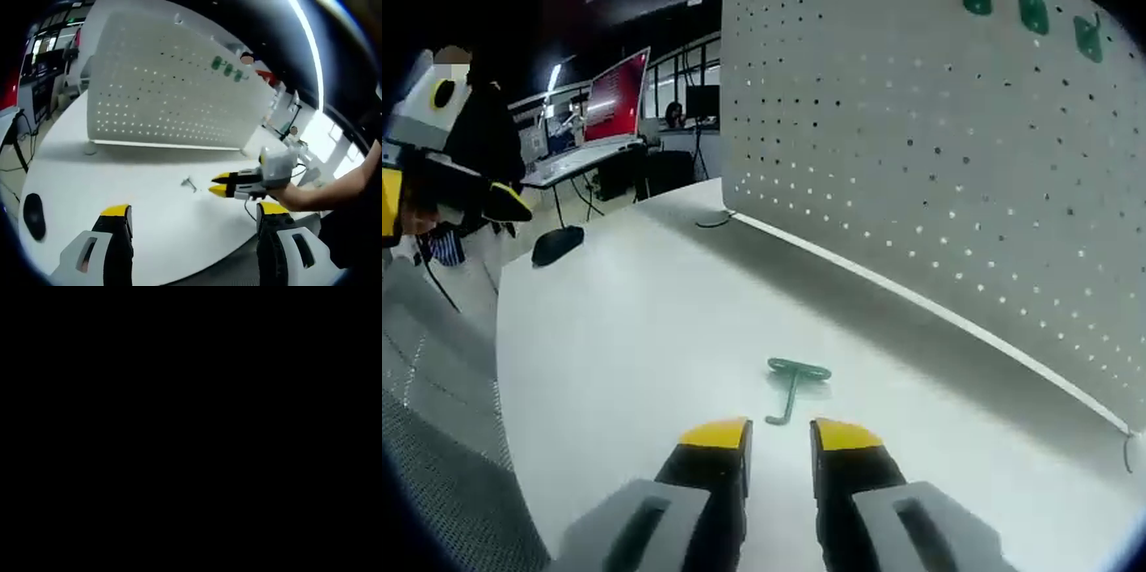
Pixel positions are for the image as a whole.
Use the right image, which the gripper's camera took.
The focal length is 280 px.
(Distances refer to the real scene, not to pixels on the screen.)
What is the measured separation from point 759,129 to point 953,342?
323mm

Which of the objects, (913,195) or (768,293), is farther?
(768,293)

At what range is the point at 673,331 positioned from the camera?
22.8 cm

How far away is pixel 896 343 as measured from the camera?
0.21 metres

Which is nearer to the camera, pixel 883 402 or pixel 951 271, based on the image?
pixel 883 402

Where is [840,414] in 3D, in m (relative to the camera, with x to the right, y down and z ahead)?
(0.050, 0.086, 0.166)

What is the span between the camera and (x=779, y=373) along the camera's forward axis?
0.19m

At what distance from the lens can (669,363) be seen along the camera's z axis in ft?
0.66

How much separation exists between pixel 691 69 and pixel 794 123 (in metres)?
5.89

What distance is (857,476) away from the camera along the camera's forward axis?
0.06m

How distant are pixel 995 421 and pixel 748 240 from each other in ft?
1.12

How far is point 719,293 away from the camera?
0.27 metres

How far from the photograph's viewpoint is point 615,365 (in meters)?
0.20

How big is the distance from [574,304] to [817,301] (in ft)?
0.86

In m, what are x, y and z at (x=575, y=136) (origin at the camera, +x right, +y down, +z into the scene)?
(-3.134, -2.451, 3.273)

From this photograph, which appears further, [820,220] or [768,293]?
[820,220]

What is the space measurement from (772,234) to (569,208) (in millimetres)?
3805

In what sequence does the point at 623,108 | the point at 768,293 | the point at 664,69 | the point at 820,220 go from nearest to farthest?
the point at 768,293 → the point at 820,220 → the point at 623,108 → the point at 664,69

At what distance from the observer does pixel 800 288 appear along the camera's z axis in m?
0.28

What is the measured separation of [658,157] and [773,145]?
2439 millimetres

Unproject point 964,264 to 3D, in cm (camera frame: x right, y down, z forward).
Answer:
(17.9, -2.0, 20.1)

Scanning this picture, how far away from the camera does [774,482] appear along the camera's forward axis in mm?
130

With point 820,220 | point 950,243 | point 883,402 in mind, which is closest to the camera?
point 883,402
